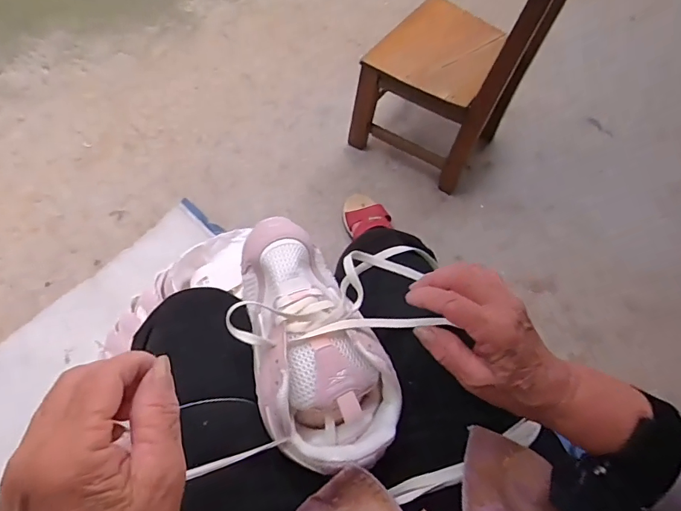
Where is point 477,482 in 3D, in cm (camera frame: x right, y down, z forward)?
(10.4, 17.2, 34.5)

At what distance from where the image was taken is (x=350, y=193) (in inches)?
38.42

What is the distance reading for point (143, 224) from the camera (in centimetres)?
91.0

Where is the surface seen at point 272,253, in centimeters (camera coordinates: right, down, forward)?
(-6.3, -0.2, 40.0)

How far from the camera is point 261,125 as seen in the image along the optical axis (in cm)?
104.0

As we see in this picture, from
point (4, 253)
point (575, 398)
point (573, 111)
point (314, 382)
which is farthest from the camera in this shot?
point (573, 111)

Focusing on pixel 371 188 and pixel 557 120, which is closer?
pixel 371 188

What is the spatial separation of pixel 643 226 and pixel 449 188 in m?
0.429

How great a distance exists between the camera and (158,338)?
0.388 meters

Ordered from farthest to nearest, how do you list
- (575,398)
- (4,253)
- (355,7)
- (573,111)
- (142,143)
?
(355,7)
(573,111)
(142,143)
(4,253)
(575,398)

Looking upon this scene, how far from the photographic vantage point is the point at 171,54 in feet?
3.733

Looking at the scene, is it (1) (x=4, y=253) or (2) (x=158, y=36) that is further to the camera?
(2) (x=158, y=36)

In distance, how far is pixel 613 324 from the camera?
3.193ft

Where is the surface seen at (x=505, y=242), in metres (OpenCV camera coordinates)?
(0.374, -0.031, 0.994)

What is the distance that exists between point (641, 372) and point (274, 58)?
1161 mm

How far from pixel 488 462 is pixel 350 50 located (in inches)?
43.03

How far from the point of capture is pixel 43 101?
1.035m

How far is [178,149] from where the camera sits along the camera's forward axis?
0.997 m

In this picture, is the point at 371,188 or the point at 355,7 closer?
the point at 371,188

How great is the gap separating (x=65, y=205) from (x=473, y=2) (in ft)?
3.979

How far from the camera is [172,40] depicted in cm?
116.5

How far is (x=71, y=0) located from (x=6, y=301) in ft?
3.170

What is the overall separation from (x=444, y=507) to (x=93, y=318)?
0.707 metres
